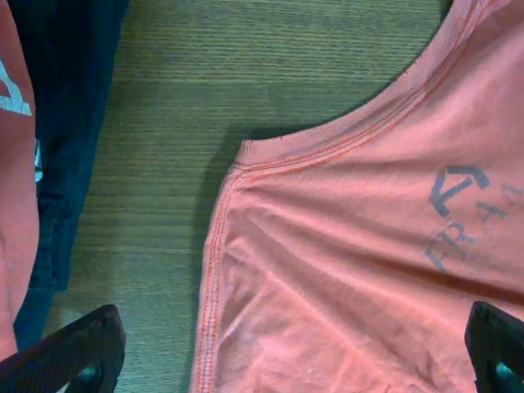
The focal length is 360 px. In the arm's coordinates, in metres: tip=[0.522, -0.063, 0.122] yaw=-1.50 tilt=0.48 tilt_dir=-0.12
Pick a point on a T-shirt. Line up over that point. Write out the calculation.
T-shirt: at (455, 198)
Where the gripper would land: (275, 254)
Offset right in the picture ~ 0.118 m
Offset up in the picture ~ 0.036 m
Picture right, in the arm's axes = (cos(yaw), sin(yaw)) = (cos(-1.50), sin(-1.50)) = (0.071, -0.997)
Picture up, in the arm's axes = (-sin(yaw), cos(yaw)) = (0.997, 0.071)
Move = offset right * picture right + offset up * picture up = 0.118 * (0.071, -0.997) + 0.036 * (0.997, 0.071) = (0.044, -0.115) m
New position = tip + move = (0.522, -0.063) + (0.044, -0.115) = (0.566, -0.178) m
Distance to move = sqrt(0.044**2 + (-0.115)**2) = 0.123 m
Lined up before the move (within 0.02 m)? 0.123 >= 0.02, so no
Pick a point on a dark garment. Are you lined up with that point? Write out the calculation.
Dark garment: at (68, 27)
Where the gripper would land: (275, 254)
Offset right in the picture ~ -0.103 m
Offset up in the picture ~ 0.116 m
Picture right, in the arm's axes = (cos(yaw), sin(yaw)) = (cos(-1.50), sin(-1.50)) = (0.071, -0.997)
Picture up, in the arm's axes = (-sin(yaw), cos(yaw)) = (0.997, 0.071)
Move = offset right * picture right + offset up * picture up = -0.103 * (0.071, -0.997) + 0.116 * (0.997, 0.071) = (0.108, 0.111) m
New position = tip + move = (0.522, -0.063) + (0.108, 0.111) = (0.630, 0.048) m
Distance to move = sqrt(0.108**2 + 0.111**2) = 0.155 m
Lined up (within 0.02 m)? 0.155 >= 0.02, so no
